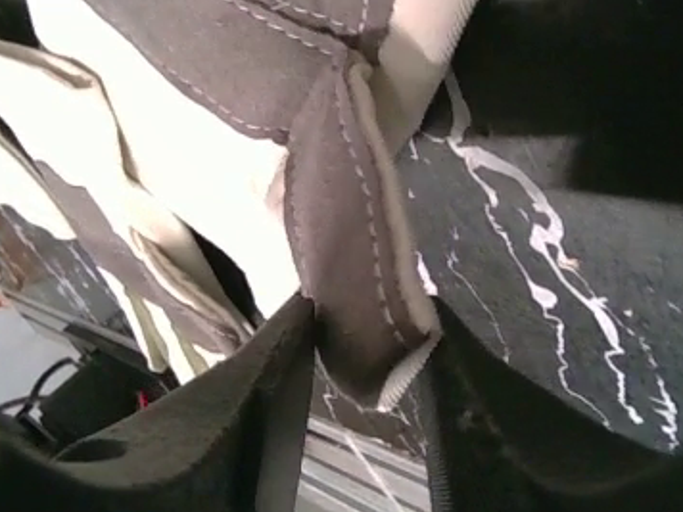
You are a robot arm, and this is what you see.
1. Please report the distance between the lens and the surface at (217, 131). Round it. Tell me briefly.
About 19 centimeters.
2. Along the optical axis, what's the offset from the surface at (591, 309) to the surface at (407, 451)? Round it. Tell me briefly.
14 centimeters farther.
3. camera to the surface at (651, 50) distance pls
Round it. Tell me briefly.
Looks like 11 centimeters.
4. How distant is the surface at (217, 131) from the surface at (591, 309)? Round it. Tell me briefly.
Looks like 10 centimeters.
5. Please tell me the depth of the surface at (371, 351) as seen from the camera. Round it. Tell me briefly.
Depth: 13 centimeters.
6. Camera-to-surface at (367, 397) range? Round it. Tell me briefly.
About 13 centimeters.
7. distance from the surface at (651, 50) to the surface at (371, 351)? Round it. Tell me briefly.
It's about 7 centimeters.
